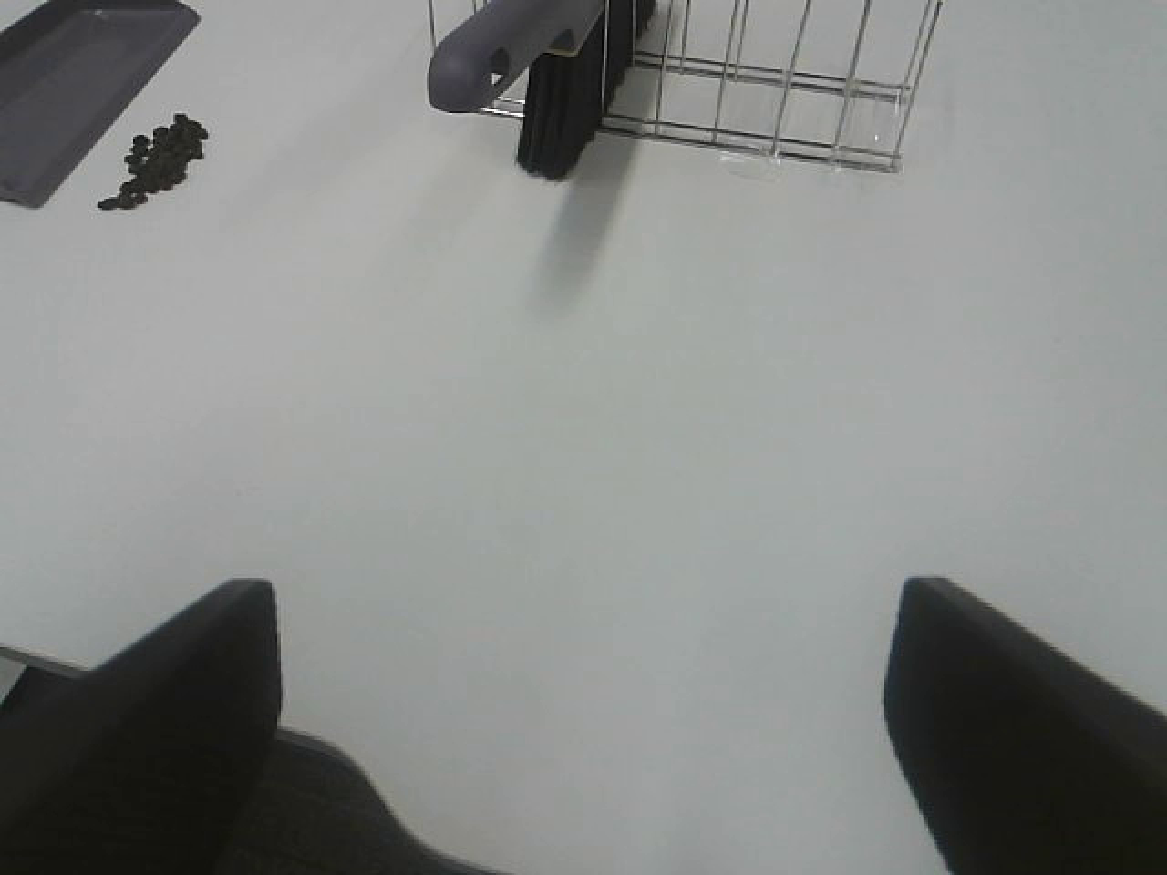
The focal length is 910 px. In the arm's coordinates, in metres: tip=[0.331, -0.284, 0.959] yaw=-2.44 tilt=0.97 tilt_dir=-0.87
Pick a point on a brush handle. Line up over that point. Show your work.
Brush handle: pixel (500, 41)
Where the gripper would land: below the image
Error right in the image ≈ -0.030 m
Error up in the image ≈ 0.310 m
Image right, in the arm's axes = (cos(yaw), sin(yaw)) = (cos(-2.44), sin(-2.44)) = (-0.764, -0.645)
Image up, in the arm's axes = (-sin(yaw), cos(yaw)) = (0.645, -0.764)
Move = error right × image right + error up × image up = -0.030 × (-0.764, -0.645) + 0.310 × (0.645, -0.764) = (0.223, -0.217) m
Target = tip + move = (0.331, -0.284) + (0.223, -0.217) = (0.554, -0.501) m
Length of the move = √(0.223² + (-0.217)²) = 0.311 m
Lined up before moving (within 0.02 m)? 0.311 ≥ 0.02, so no
